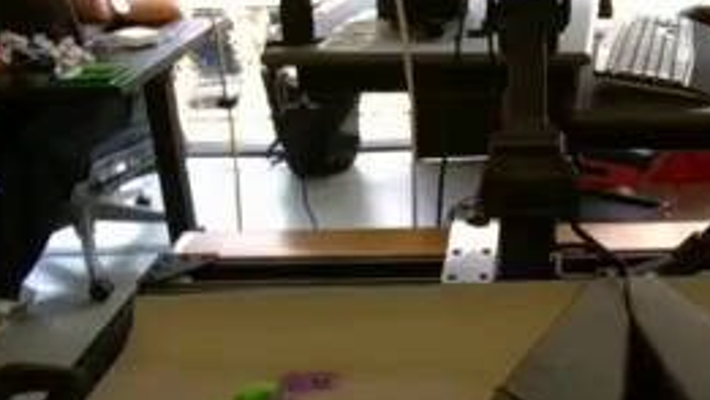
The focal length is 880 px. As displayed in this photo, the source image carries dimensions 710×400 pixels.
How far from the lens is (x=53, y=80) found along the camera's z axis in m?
1.965

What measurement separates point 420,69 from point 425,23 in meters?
0.129

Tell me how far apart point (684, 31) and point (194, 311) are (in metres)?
0.857

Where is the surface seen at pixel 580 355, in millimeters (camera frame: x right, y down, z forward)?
(21, 15, 80)

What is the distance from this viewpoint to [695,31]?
127.7 cm

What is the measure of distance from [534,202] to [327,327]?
0.214 metres

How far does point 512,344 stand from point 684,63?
1.907ft

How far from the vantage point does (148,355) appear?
787 millimetres

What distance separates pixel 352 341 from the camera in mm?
772

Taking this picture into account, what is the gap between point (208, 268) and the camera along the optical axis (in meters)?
0.889

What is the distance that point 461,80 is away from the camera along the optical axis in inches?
44.23

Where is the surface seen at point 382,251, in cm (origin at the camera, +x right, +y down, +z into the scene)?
(3.0, 4.9, 86.5)

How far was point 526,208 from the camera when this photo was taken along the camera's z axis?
0.794m

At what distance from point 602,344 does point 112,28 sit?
7.584 feet

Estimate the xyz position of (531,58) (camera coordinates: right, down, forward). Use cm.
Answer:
(16.0, -12.8, 77.7)

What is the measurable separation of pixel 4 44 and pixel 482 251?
1.517 m

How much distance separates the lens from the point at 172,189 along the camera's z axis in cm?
256.1

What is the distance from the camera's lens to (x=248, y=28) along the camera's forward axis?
2955 mm
